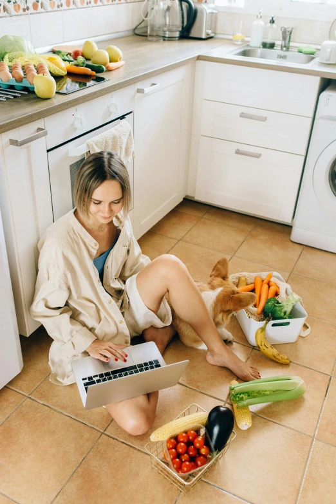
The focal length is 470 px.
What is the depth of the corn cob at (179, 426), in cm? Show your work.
Edges: (149, 437), (207, 416)
Real size ≈ 18.5 cm
Size in the image = √((207 − 149)² + (437 − 416)²) = 62 px
Distance = focal length × real size ÷ size in the image = 470 × 18.5 ÷ 62 = 140.2 cm
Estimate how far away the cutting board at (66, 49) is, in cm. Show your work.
Edges: (52, 48), (81, 50)
Real size ≈ 13.5 cm
Size in the image = √((81 − 52)² + (50 − 48)²) = 29 px
Distance = focal length × real size ÷ size in the image = 470 × 13.5 ÷ 29 = 218.8 cm
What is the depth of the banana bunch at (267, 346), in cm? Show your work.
Edges: (265, 321), (287, 364)
Real size ≈ 18.5 cm
Size in the image = √((287 − 265)² + (364 − 321)²) = 48 px
Distance = focal length × real size ÷ size in the image = 470 × 18.5 ÷ 48 = 181.1 cm
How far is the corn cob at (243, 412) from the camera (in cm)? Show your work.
Edges: (236, 380), (245, 430)
Real size ≈ 16.6 cm
Size in the image = √((245 − 236)² + (430 − 380)²) = 51 px
Distance = focal length × real size ÷ size in the image = 470 × 16.6 ÷ 51 = 153.0 cm
